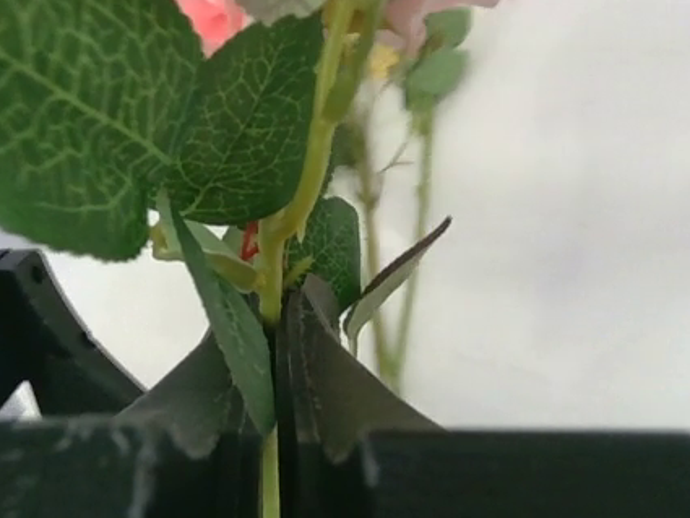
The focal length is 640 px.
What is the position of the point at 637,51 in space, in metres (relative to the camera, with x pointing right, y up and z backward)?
(0.191, 0.137, -0.430)

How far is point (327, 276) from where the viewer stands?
149 mm

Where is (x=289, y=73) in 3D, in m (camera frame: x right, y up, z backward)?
(-0.008, 0.028, -0.093)

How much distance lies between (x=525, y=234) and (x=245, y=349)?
351 mm

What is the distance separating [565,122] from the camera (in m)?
0.437

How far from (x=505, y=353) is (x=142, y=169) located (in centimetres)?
35.6

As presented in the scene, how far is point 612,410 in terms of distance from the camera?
1.210 feet

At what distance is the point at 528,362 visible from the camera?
0.398 meters

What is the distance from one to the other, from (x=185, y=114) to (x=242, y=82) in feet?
0.036

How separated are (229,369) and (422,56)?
1.460 ft

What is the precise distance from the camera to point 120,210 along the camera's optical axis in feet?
0.255

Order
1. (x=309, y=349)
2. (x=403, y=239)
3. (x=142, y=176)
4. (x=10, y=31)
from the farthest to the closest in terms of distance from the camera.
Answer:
(x=403, y=239) > (x=309, y=349) > (x=142, y=176) > (x=10, y=31)

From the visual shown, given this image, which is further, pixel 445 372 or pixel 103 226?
pixel 445 372

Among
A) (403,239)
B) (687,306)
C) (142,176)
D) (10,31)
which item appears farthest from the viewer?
(403,239)

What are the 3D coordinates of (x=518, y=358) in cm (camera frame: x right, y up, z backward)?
(10.5, -6.0, -40.2)

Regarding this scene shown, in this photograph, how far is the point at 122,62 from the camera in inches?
2.81

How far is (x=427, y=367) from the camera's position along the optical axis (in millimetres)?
428

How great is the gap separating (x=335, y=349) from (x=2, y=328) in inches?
7.01

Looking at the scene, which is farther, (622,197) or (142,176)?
(622,197)

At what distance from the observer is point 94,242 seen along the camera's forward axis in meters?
0.075

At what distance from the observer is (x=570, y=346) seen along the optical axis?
390 mm

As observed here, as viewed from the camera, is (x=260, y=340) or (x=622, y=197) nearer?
(x=260, y=340)

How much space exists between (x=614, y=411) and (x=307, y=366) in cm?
31.8
